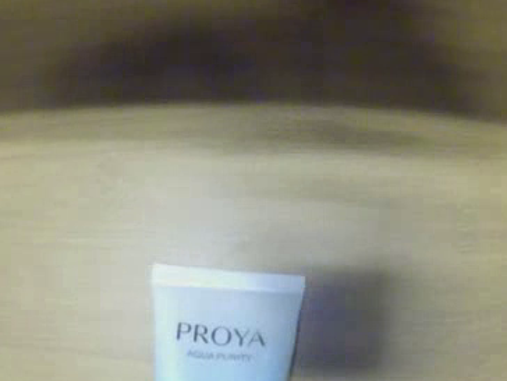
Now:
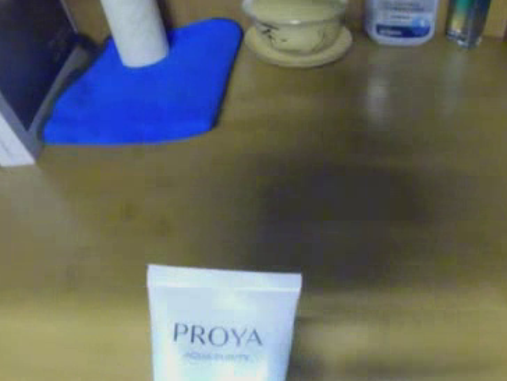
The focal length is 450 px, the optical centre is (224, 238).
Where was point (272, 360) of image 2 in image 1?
moved
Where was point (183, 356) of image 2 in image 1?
moved
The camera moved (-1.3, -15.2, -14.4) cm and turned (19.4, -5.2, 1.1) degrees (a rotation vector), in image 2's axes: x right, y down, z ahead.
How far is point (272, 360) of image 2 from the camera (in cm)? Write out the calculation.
Match in image 1: it moved, so can't triangulate
Estimated depth ≈ 11.9 cm
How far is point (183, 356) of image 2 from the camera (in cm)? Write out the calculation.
Match in image 1: it moved, so can't triangulate
Estimated depth ≈ 11.9 cm
